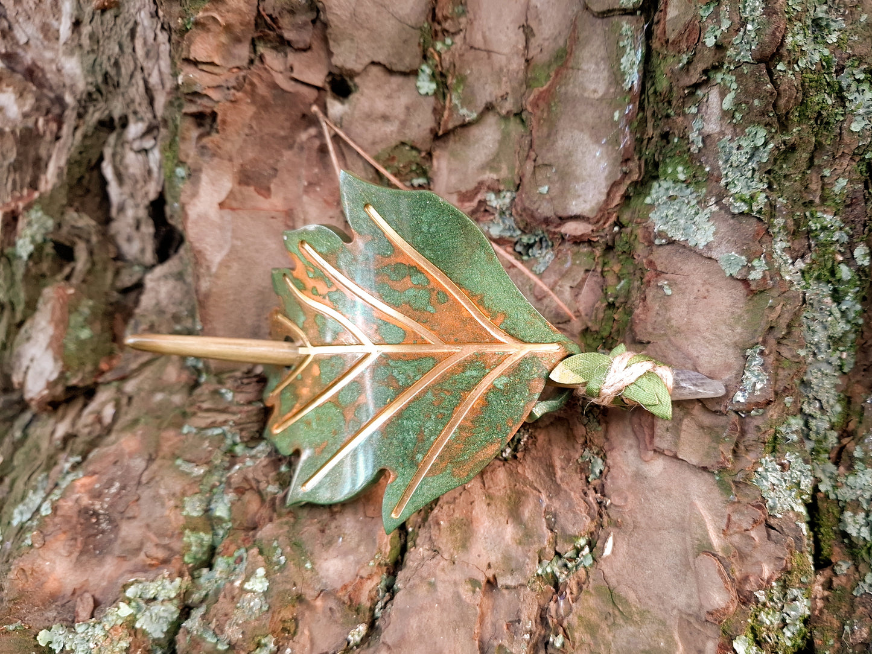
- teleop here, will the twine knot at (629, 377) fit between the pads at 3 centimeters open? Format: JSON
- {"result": true}
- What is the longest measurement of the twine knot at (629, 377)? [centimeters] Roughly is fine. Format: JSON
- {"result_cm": 2}
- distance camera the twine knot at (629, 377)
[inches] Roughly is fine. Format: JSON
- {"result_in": 6}
